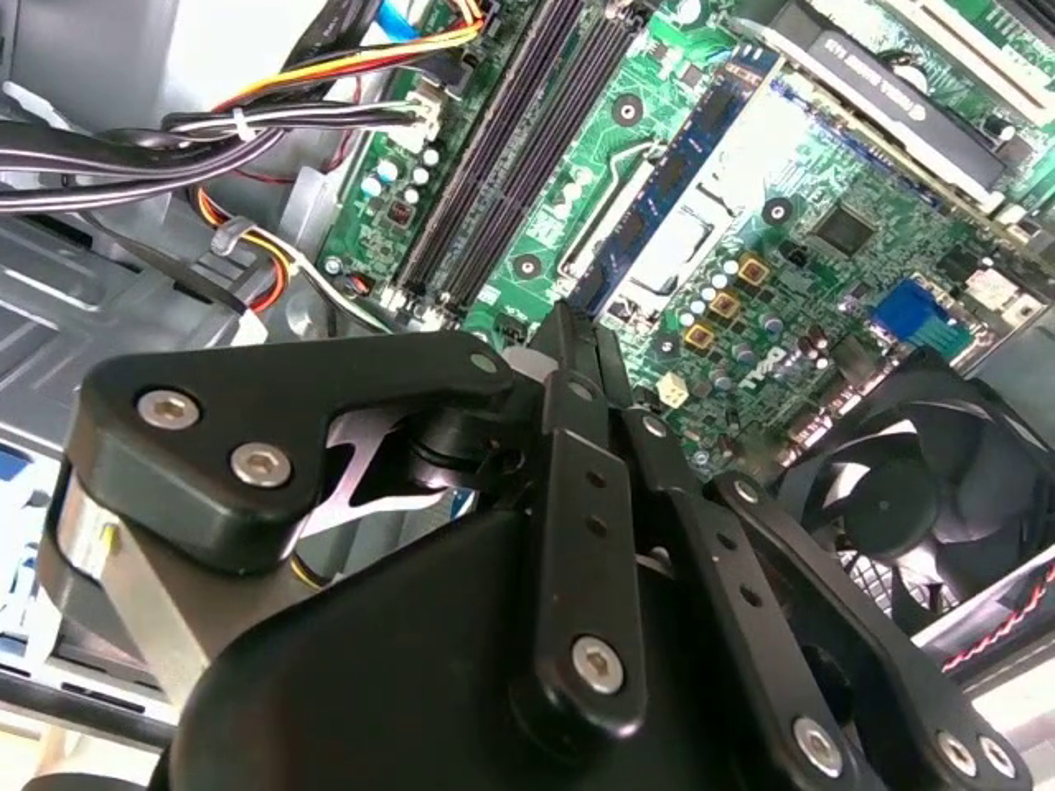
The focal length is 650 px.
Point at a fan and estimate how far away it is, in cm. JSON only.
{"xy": [899, 496], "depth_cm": 22.2}
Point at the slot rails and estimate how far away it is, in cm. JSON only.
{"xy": [480, 159], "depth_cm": 25.4}
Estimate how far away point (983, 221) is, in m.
0.19
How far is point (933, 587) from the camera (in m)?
0.21
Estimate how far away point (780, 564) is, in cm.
10.8
